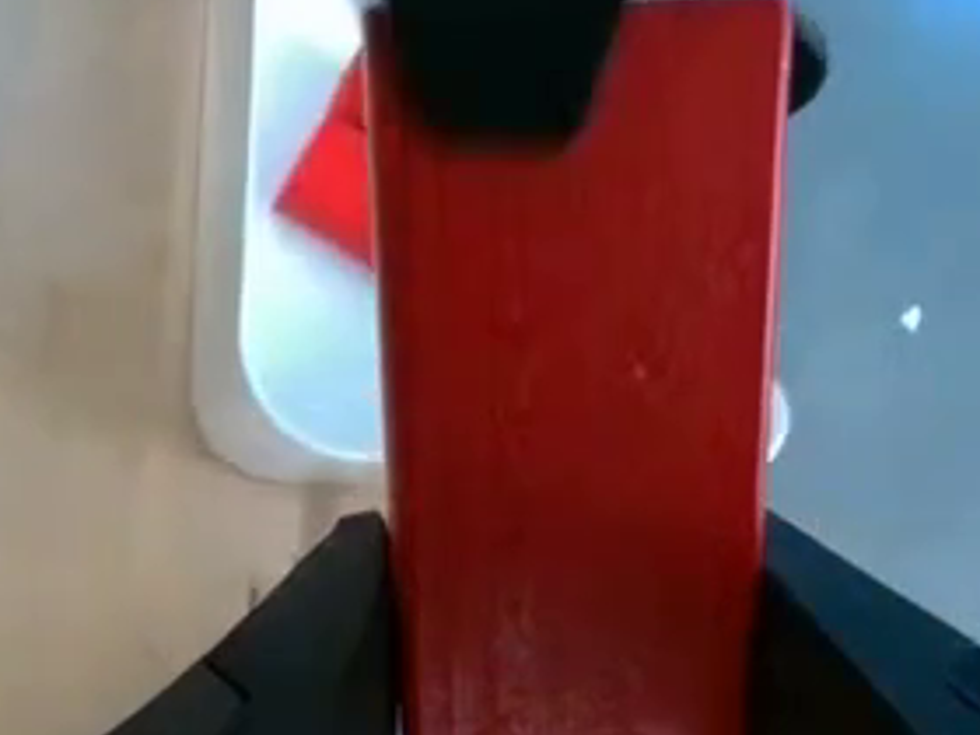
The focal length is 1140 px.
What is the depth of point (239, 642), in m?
0.078
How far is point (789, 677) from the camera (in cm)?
8.1
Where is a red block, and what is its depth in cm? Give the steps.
Position in the image: (582, 383)
Edges: (386, 389), (775, 381)
Size in pixels = √((775 − 386)² + (389 − 381)²) = 389 px
Physical size ≈ 2.9 cm
Distance = focal length × physical size / size in pixels = 1140 × 2.9 / 389 = 8.5 cm
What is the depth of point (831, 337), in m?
1.655
